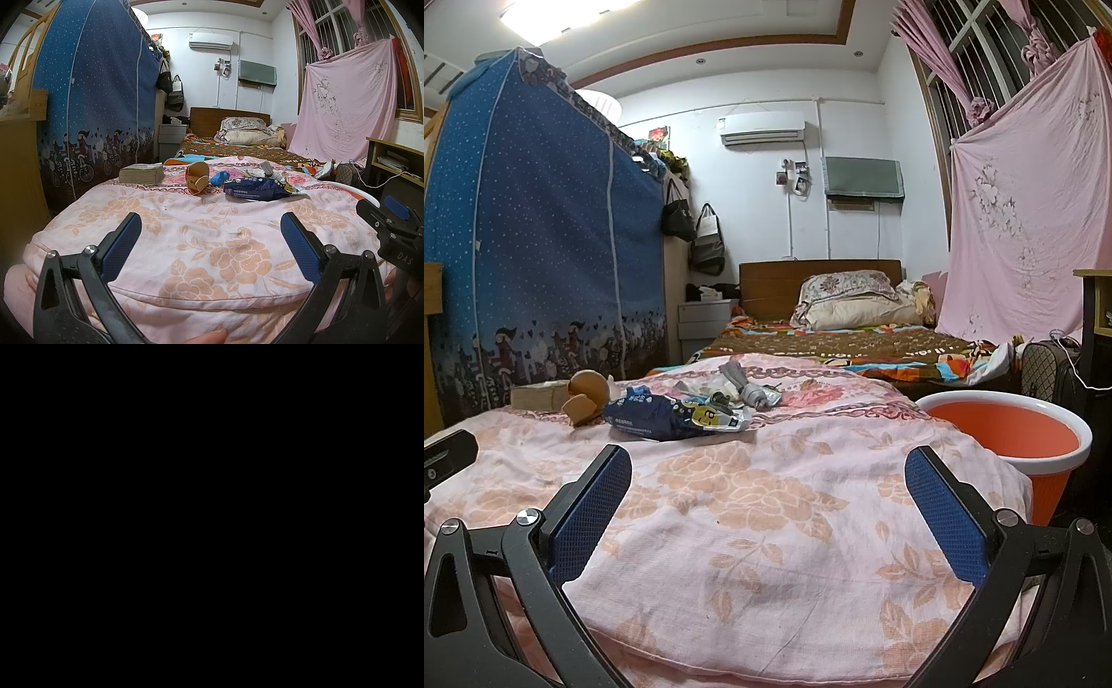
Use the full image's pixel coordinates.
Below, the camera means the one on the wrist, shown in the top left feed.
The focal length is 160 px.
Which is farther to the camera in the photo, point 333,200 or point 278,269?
point 333,200

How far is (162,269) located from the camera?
0.120m

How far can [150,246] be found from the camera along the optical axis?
0.147 meters

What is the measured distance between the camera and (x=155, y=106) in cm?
199.1

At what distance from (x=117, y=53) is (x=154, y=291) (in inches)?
47.45

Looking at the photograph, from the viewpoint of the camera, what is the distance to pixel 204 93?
2.629m

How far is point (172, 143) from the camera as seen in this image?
2332 millimetres

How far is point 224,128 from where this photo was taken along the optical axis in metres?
2.375

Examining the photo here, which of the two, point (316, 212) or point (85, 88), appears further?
point (85, 88)

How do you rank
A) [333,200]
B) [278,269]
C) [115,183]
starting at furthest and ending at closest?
[115,183]
[333,200]
[278,269]

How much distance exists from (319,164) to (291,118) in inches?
49.60

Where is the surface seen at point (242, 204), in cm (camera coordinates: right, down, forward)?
(5.4, 5.9, 25.4)

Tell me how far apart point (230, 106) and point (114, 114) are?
86.78 inches

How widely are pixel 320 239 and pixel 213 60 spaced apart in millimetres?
3081

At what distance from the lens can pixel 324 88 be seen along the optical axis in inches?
51.79

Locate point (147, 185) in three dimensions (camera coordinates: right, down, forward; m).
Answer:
(-0.130, 0.035, 0.328)

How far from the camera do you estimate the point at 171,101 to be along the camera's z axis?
2.524m

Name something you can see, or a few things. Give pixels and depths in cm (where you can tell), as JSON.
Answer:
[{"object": "thick book", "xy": [142, 173], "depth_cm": 33.5}, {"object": "blue fabric wardrobe", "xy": [92, 106], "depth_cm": 65.0}, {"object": "pink floral quilt", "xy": [212, 237], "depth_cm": 17.0}, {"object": "dark blue snack bag", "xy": [258, 188], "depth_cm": 26.3}, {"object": "small blue scrap", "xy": [219, 178]}, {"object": "bed", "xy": [238, 147]}]
